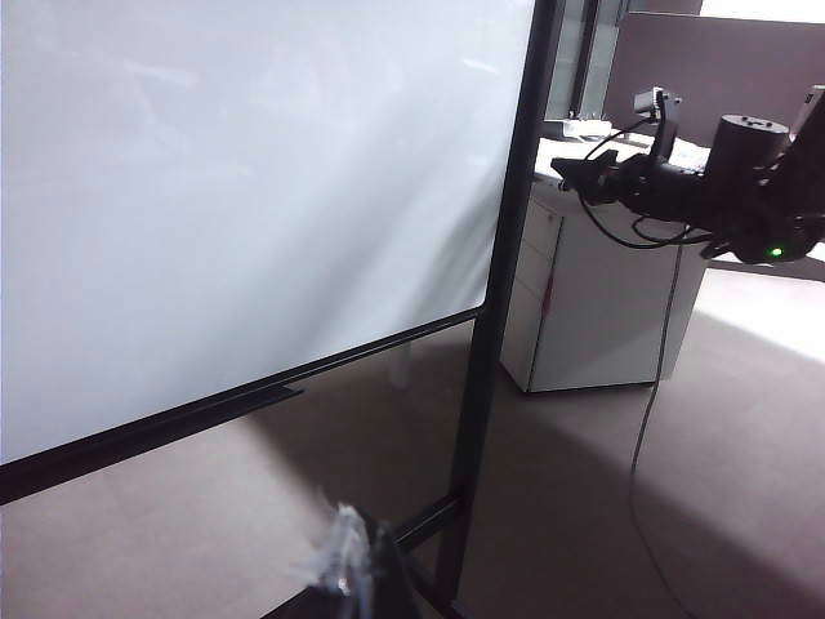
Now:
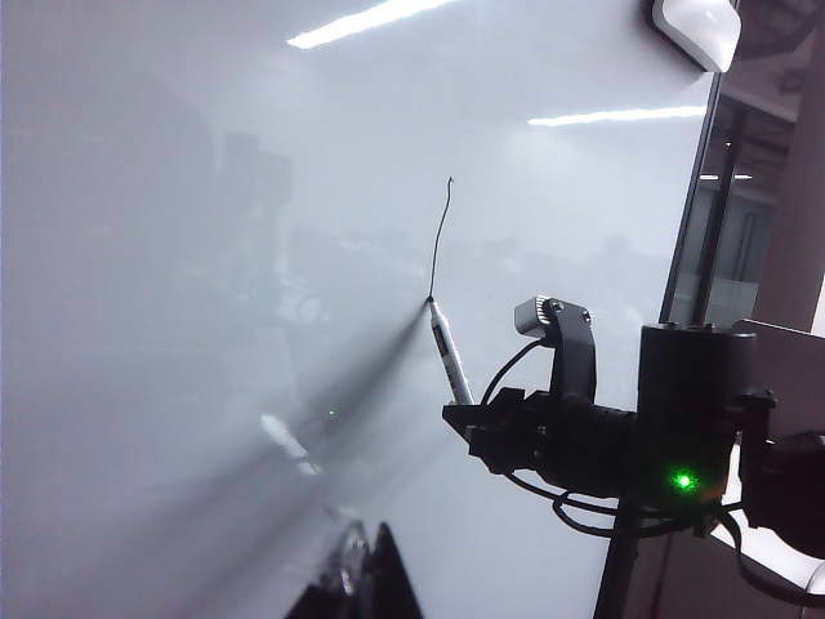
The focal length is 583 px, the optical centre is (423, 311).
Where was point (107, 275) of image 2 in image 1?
out of view
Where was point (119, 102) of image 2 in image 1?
out of view
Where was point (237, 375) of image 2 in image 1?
out of view
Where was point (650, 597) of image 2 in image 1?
[541, 294]
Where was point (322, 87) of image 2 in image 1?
out of view
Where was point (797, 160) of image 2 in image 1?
out of view
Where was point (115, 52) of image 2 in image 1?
out of view
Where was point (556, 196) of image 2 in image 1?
out of view
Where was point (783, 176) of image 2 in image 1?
out of view
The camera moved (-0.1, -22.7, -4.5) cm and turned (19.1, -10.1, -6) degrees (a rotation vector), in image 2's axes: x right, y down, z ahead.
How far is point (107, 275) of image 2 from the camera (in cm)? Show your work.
In image 1: out of view, so can't triangulate
Estimated depth ≈ 34.7 cm
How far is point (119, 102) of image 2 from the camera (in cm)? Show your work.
In image 1: out of view, so can't triangulate
Estimated depth ≈ 32.6 cm
